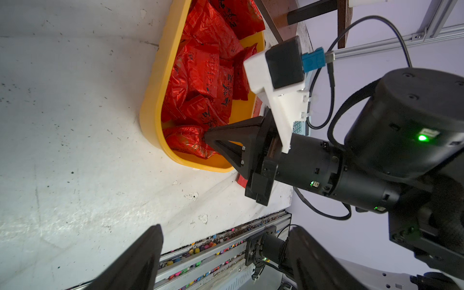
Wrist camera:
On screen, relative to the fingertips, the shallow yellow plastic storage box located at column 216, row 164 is higher.
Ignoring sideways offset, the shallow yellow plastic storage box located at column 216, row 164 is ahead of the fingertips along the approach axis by 5 inches.
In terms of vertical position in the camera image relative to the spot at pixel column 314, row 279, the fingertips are further up.
